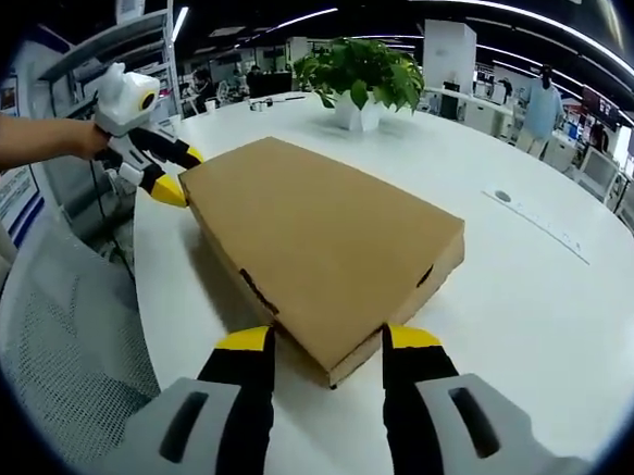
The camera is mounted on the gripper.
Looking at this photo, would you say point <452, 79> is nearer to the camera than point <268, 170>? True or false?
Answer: false
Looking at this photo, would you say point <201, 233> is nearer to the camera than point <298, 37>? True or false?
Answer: true
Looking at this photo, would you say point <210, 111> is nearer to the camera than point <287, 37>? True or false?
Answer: true
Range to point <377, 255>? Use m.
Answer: 0.136
